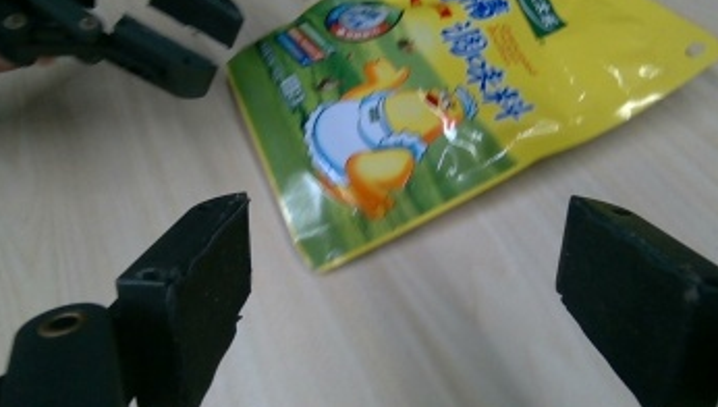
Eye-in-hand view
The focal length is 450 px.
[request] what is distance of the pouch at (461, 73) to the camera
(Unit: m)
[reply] 0.209 metres
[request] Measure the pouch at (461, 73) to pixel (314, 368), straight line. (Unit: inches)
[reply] 5.7 inches
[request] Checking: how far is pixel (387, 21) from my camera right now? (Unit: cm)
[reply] 22.8 centimetres
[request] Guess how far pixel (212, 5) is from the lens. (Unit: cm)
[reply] 20.3 centimetres
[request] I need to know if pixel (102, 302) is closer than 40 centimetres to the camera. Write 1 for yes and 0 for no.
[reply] 1
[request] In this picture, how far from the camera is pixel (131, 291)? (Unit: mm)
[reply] 65 millimetres
